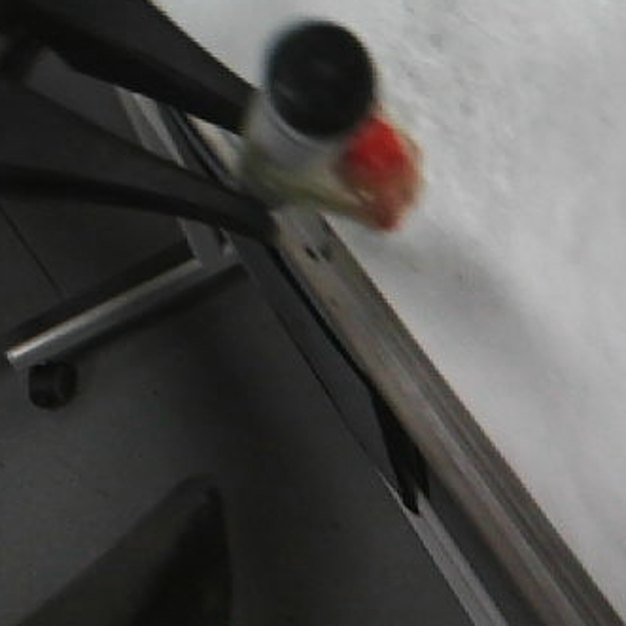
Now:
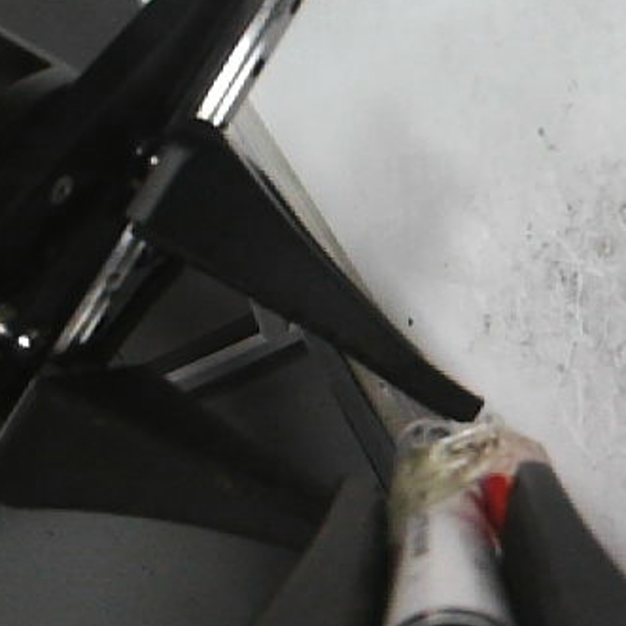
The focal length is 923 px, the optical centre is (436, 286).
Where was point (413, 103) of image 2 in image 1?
out of view
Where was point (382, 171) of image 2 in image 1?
[251, 8]
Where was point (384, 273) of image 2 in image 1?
hidden
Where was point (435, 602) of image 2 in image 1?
moved
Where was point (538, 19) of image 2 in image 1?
out of view
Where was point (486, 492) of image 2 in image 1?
on the gripper
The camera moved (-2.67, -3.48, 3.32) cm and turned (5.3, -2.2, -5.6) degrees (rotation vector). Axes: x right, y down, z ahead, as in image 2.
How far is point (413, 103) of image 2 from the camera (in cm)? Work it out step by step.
In image 1: out of view, so can't triangulate
Depth by eye ≈ 30.0 cm
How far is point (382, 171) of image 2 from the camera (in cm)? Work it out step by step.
In image 1: (251, 8)
Lens distortion: small
With the camera's turn undone = (251, 8) rotated by (-5.3, 2.2, 5.6) degrees = (314, 86)
Shift in y = 86 - 171 = -85 px
Pixels from centre = 86 - 286 = -200 px
Depth = (focal length * move down - pixels from centre * move ahead) / shift = (923 * (-3.48) - (-200) * 3.32) / (-85) = (-3212.04 - (-664)) / (-85) = -2548.04 / (-85) = 30.0 cm
